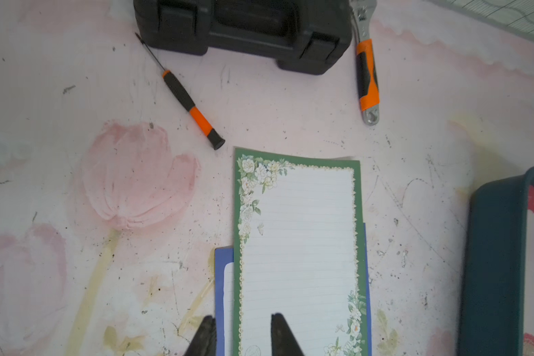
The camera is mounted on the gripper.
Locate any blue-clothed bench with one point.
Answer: Blue-clothed bench not visible.
Give the pixel coordinates of any storage box.
Answer: (494, 282)
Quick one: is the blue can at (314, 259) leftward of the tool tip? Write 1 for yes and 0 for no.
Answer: Blue can not visible.
